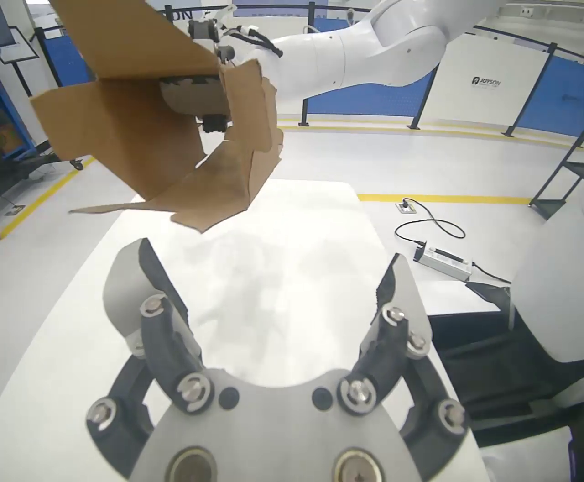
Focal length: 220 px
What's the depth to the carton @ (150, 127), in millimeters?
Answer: approximately 158 millimeters
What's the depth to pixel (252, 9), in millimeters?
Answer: approximately 2106 millimeters
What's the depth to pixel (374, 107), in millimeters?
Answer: approximately 2711 millimeters
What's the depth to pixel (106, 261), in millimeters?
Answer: approximately 401 millimeters
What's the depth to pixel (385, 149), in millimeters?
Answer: approximately 2337 millimeters
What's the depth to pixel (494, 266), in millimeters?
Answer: approximately 1199 millimeters
